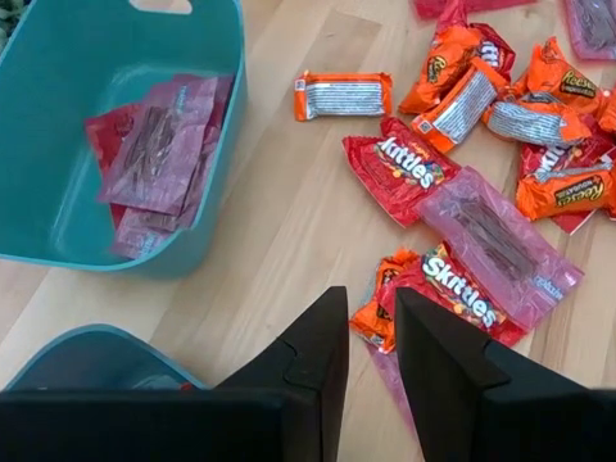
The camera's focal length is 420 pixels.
Prompt: Looking at the gripper, is the red pack near (402, 168) off to its left or its right?
Response: Right, judging by the image.

Prompt: Looking at the gripper, is the dark teal bin near (17, 211) off to its left or its right?
Response: Left, judging by the image.

Prompt: Looking at the gripper, is the orange candy near (579, 190) off to its left or its right?
Response: Right, judging by the image.

Prompt: Looking at the gripper, is the red packet near (528, 276) off to its left or its right?
Response: Right, judging by the image.

Prompt: How much approach distance remains between the fingertips and the dark teal bin near (17, 211)?
Response: 16.7 centimeters.

